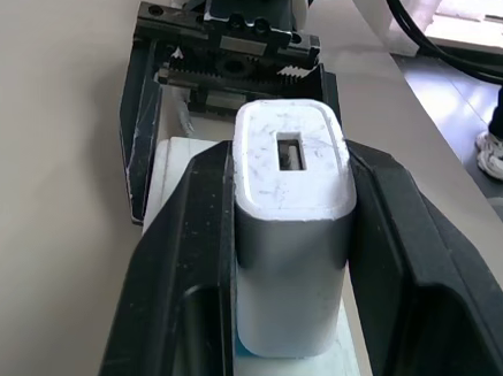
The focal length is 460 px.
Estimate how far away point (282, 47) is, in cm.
17.8
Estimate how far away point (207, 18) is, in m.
0.165
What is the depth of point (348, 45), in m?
0.323
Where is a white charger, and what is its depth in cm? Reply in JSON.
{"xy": [291, 235], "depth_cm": 7.9}
